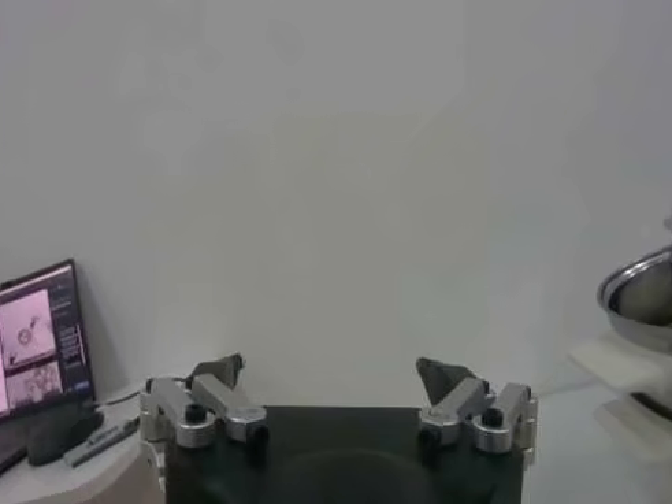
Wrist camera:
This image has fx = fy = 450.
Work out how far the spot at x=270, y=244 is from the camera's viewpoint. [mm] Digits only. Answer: 753
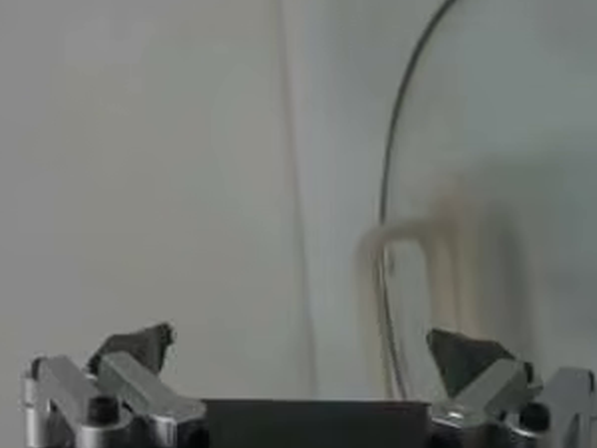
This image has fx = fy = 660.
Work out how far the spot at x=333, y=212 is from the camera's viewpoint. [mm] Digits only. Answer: 539
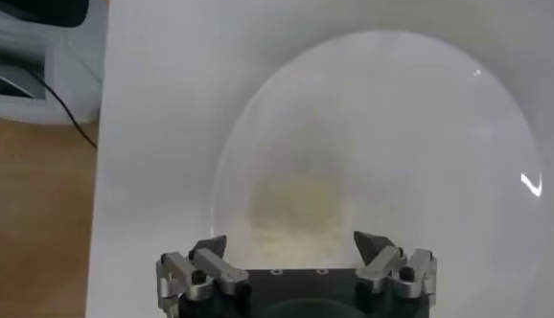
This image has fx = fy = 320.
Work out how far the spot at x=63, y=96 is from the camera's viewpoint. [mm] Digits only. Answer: 777
